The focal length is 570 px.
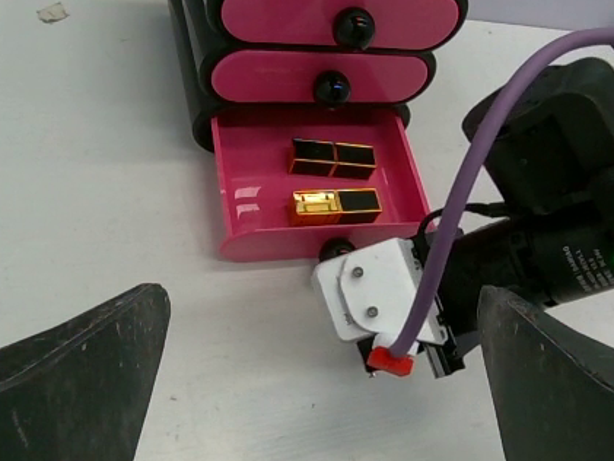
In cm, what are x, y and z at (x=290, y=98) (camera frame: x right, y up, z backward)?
(-1.2, 10.4, -45.2)

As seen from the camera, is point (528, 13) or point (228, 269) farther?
point (528, 13)

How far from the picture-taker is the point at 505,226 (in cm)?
29.2

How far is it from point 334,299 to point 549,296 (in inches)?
4.40

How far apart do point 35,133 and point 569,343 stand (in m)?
0.463

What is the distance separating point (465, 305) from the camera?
1.006 feet

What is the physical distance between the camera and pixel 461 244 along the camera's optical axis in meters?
0.309

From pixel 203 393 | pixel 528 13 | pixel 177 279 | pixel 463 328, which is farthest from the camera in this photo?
pixel 528 13

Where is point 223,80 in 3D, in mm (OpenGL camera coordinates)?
(-60, 109, -422)

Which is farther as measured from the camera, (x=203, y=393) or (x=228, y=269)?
(x=228, y=269)

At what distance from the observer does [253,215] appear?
0.463 metres

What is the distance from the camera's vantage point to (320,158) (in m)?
0.481

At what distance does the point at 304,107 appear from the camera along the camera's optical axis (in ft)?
1.530

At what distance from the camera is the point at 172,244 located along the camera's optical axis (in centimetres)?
44.1

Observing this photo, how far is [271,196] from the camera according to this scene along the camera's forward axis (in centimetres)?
47.7

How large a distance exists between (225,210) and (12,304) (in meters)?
0.154

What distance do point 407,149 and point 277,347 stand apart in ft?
0.680

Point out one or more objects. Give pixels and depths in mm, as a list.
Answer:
- bottom pink drawer [242,207]: 464 mm
